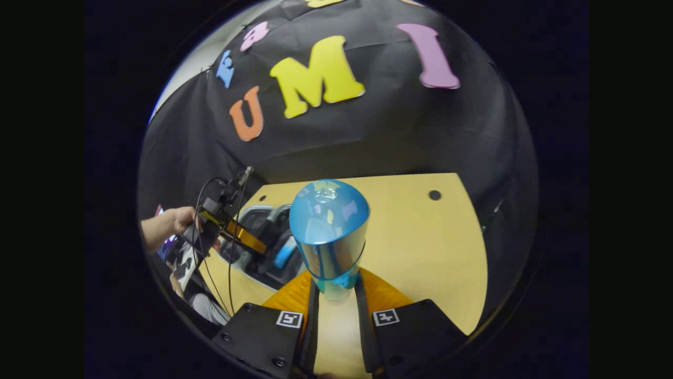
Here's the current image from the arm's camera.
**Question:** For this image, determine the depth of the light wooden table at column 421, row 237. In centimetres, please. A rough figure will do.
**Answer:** Roughly 45 centimetres.

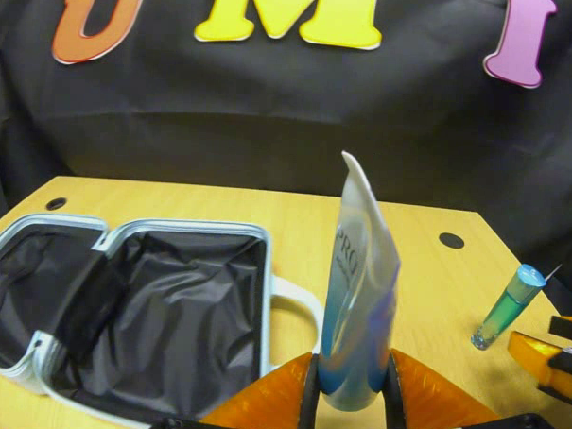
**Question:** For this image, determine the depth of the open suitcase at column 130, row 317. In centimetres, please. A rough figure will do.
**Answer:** Roughly 31 centimetres.

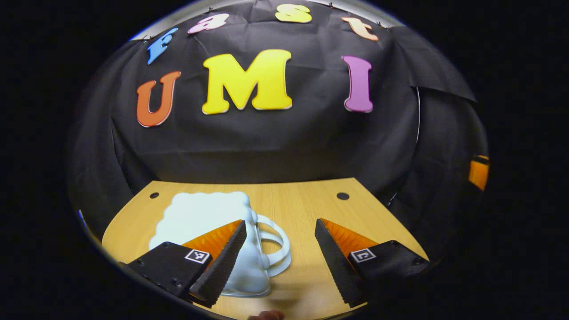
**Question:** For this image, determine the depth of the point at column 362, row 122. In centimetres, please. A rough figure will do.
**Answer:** Roughly 51 centimetres.

